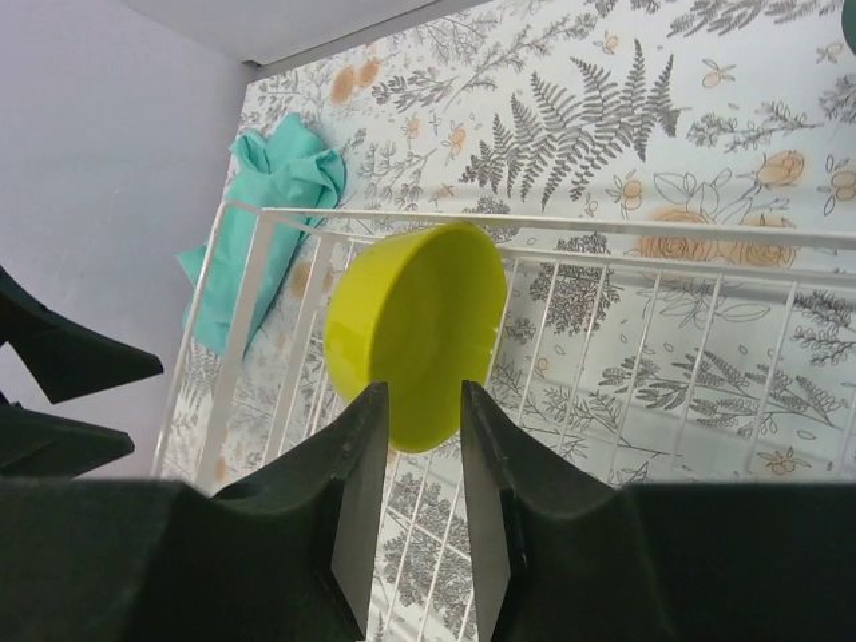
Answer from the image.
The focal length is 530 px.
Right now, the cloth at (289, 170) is 0.395 metres from the gripper tips.
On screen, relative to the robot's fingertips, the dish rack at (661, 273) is higher.
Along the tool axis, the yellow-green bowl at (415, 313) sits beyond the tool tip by 0.105 metres.
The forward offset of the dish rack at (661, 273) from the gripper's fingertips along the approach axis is 0.121 metres.
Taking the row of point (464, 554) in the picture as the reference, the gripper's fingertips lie above it.
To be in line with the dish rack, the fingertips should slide 0.125 metres to the right.
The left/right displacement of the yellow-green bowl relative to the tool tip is 0.006 metres to the left.
